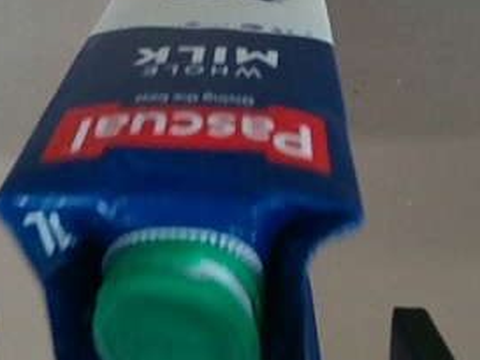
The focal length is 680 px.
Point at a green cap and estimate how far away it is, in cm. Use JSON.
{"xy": [176, 334], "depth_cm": 11.6}
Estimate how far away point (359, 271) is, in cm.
36.2
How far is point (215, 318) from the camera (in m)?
0.114
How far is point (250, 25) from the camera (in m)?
0.195
